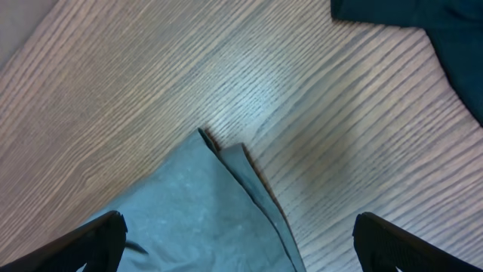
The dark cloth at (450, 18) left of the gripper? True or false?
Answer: false
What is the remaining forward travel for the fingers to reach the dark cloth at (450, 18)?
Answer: 16.0cm
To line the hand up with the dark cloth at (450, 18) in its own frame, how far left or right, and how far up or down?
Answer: 18.0cm to the right, 7.5cm up
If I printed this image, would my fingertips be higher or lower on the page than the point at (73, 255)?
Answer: higher
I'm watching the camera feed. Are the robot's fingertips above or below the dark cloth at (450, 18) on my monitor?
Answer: below
